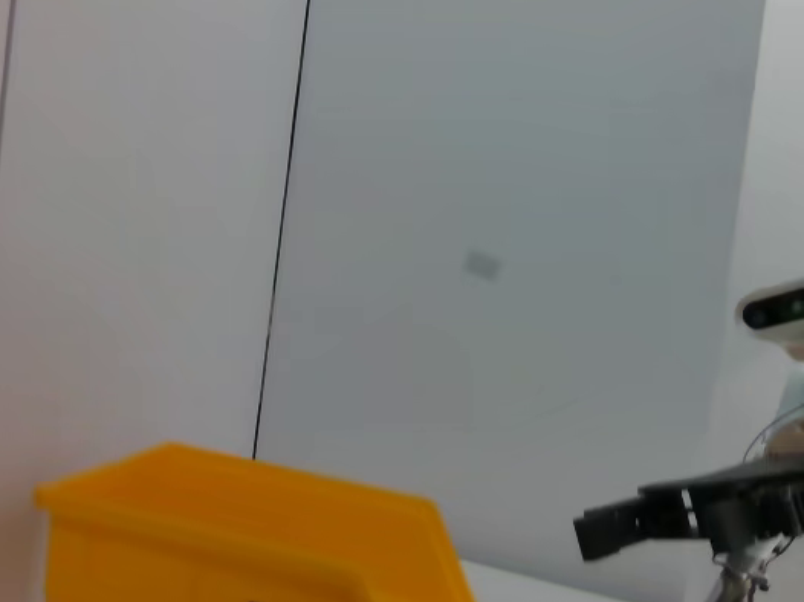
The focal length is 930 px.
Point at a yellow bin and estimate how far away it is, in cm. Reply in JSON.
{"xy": [178, 537], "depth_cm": 45.8}
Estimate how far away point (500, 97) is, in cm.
84.5
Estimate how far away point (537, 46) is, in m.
0.84
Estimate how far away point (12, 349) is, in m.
0.57
